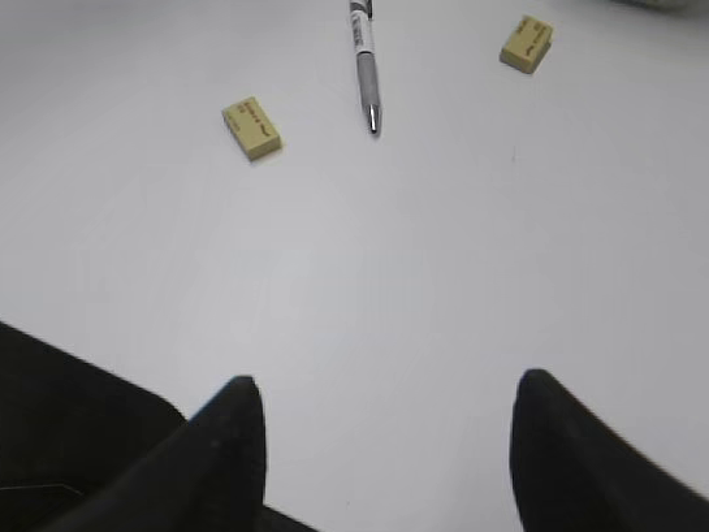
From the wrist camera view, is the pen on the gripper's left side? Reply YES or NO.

YES

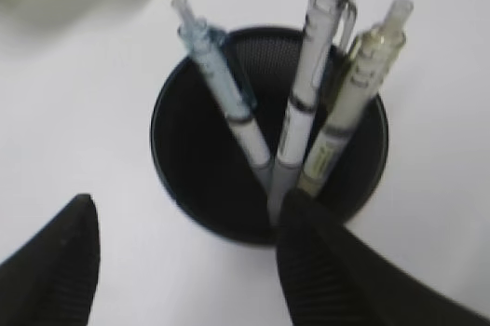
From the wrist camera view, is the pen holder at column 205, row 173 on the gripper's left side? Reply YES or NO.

NO

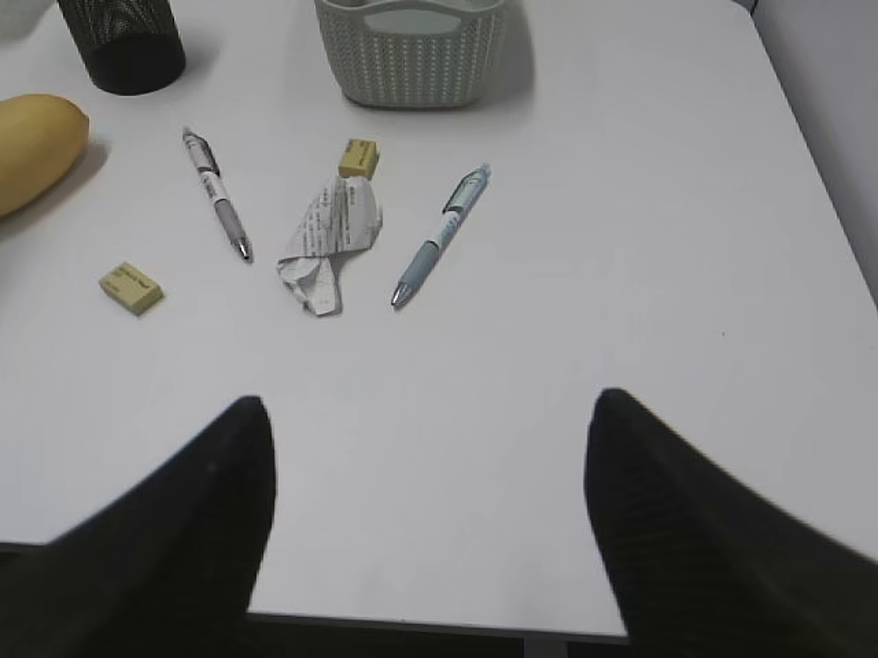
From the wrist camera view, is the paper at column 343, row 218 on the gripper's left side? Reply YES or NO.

YES

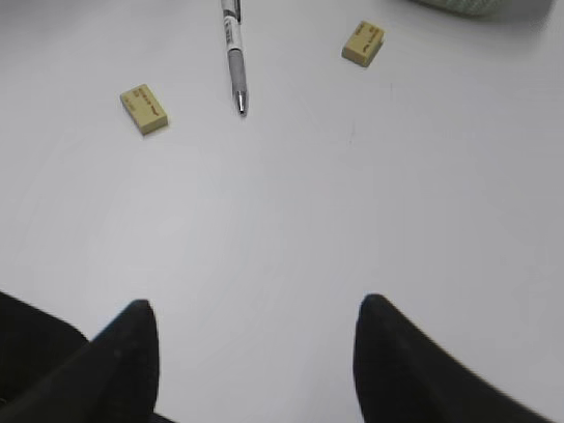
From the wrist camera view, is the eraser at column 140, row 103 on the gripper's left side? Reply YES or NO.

YES

